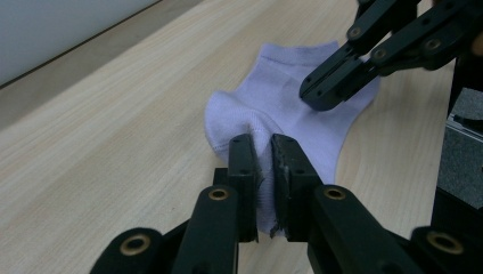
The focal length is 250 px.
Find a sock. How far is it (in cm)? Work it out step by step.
Position in the image: (285, 107)
Endpoints: (245, 77), (335, 170)
Size in the image = √((335 − 245)² + (170 − 77)²) = 129 px
Physical size ≈ 9.4 cm
Depth = focal length × physical size / size in the image = 250 × 9.4 / 129 = 18.2 cm
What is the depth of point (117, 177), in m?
0.139
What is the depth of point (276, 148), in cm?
9.8
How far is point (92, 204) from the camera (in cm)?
12.9
